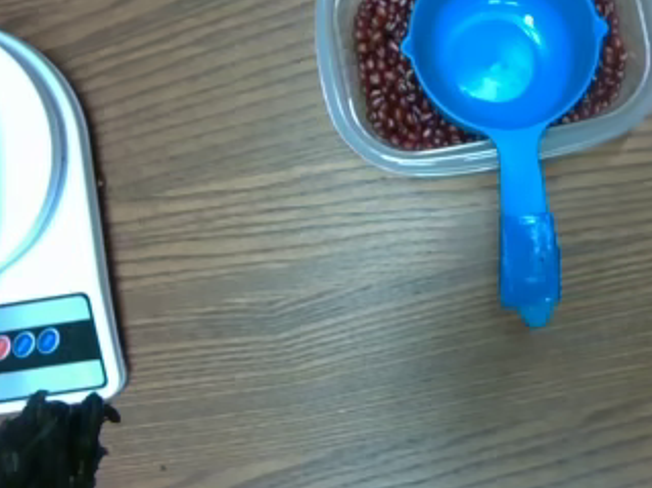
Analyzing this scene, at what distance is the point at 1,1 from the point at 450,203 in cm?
29.2

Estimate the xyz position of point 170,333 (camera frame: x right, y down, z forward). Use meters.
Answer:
(-0.087, 0.051, 0.402)

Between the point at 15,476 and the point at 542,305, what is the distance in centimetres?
23.9

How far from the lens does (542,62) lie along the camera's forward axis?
318mm

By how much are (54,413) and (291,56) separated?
317 millimetres

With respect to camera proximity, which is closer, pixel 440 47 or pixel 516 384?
pixel 440 47

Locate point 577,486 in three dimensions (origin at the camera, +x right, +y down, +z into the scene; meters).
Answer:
(0.140, 0.136, 0.360)

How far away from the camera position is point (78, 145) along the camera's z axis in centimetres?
38.7

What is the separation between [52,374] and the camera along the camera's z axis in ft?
1.31

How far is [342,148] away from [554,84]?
127mm

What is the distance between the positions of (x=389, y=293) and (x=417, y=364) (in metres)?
0.04

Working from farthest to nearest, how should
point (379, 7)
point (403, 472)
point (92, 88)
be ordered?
point (92, 88) → point (403, 472) → point (379, 7)

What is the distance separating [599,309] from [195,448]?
0.798 feet

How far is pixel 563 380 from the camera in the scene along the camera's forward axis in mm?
359

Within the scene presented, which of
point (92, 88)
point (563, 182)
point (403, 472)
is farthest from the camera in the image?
point (92, 88)

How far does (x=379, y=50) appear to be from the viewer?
328 millimetres

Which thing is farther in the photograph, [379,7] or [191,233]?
[191,233]

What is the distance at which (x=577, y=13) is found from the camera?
0.29m

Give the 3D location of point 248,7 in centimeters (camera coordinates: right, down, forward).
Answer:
(-4.4, -13.7, 38.6)

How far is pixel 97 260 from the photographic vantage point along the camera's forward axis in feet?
1.27

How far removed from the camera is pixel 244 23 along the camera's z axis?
0.39 meters

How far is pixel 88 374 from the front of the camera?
39.6cm
